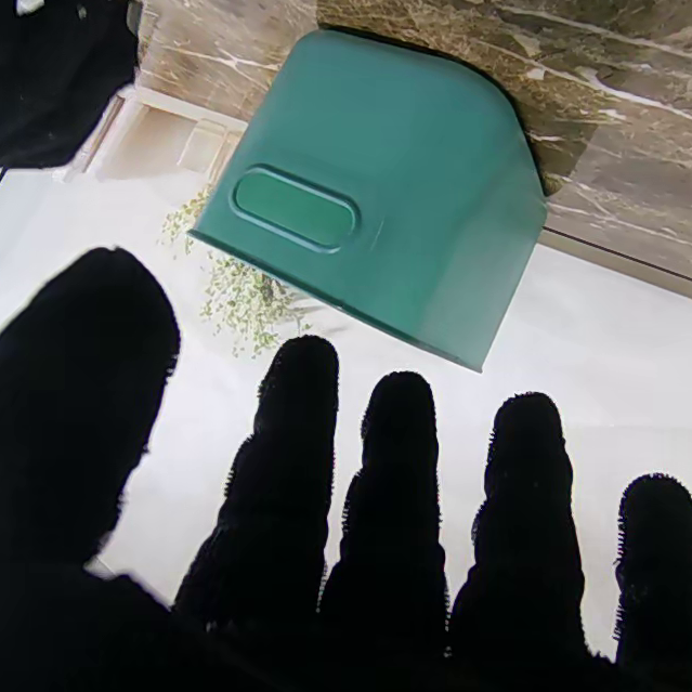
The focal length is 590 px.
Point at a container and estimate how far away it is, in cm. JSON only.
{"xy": [386, 190], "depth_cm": 30.5}
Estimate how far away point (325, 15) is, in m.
0.34
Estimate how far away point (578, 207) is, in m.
0.45
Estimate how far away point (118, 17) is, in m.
0.21
